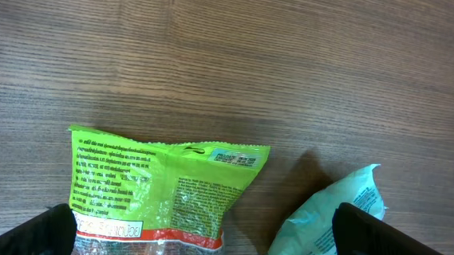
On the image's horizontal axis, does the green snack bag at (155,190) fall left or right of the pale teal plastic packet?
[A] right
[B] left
B
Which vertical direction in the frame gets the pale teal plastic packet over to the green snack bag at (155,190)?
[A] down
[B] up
B
